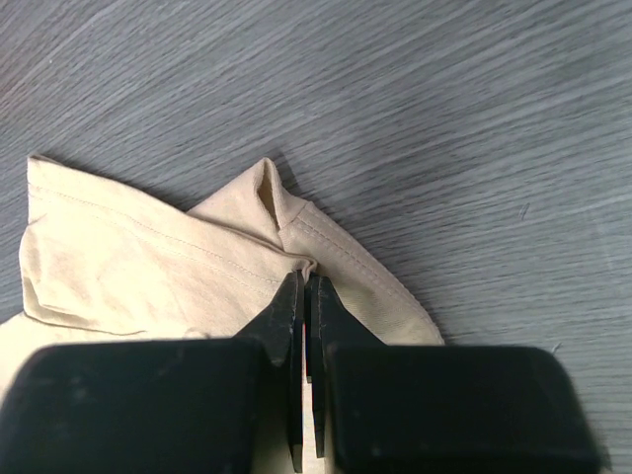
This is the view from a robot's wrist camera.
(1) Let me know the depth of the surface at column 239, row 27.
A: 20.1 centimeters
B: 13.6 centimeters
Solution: B: 13.6 centimeters
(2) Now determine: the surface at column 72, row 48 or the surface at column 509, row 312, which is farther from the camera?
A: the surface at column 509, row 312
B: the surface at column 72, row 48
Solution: B: the surface at column 72, row 48
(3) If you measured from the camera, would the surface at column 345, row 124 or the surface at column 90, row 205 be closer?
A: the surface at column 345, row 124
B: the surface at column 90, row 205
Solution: A: the surface at column 345, row 124
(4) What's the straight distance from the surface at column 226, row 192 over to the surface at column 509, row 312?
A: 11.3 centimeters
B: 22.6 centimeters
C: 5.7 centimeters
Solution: A: 11.3 centimeters
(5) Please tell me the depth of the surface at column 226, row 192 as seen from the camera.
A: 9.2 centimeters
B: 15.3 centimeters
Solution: B: 15.3 centimeters
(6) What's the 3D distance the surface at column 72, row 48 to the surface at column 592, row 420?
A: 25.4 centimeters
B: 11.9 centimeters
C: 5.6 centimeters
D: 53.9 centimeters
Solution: A: 25.4 centimeters
